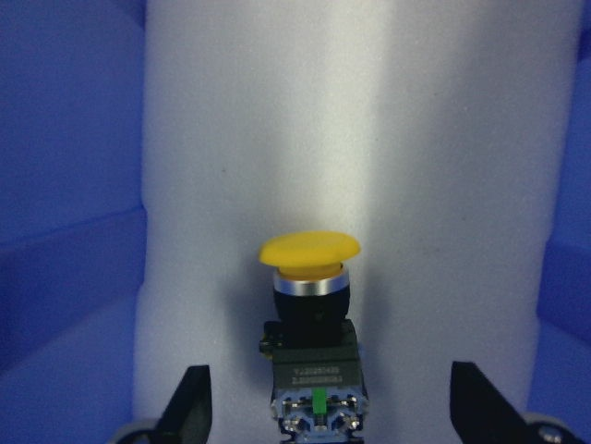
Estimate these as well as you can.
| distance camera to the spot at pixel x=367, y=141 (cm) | 19.0 |
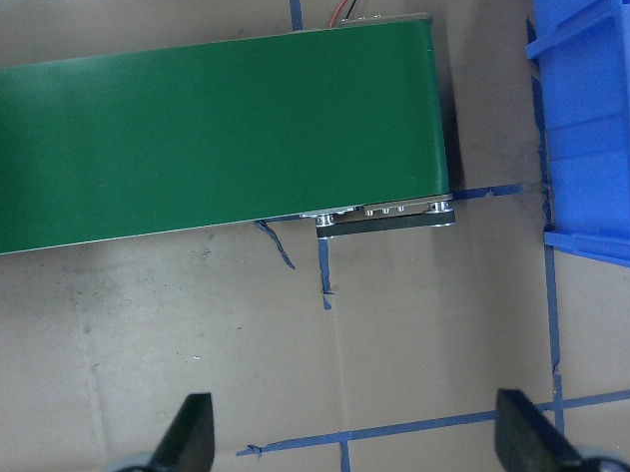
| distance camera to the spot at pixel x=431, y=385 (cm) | 49.4 |
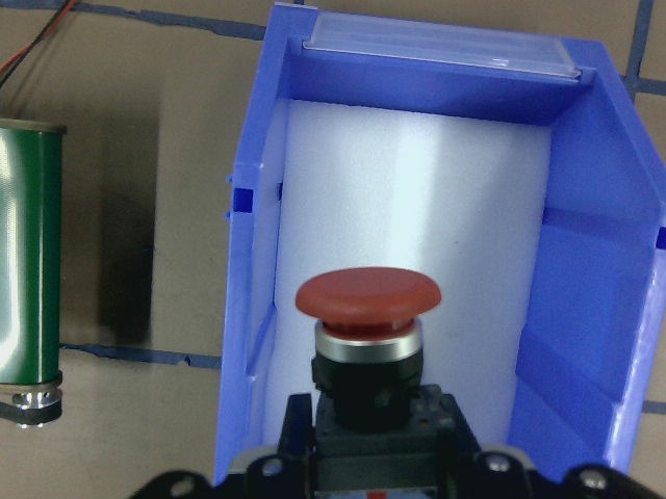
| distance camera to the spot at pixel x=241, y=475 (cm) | 11.0 |
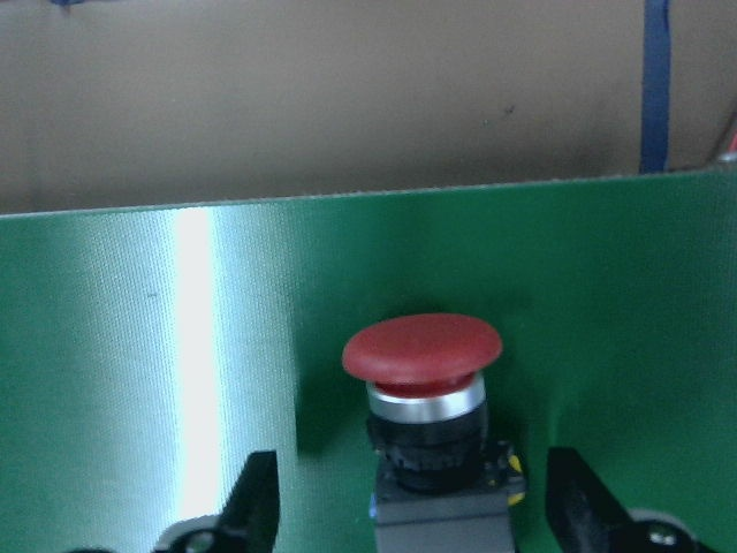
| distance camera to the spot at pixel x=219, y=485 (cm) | 16.2 |
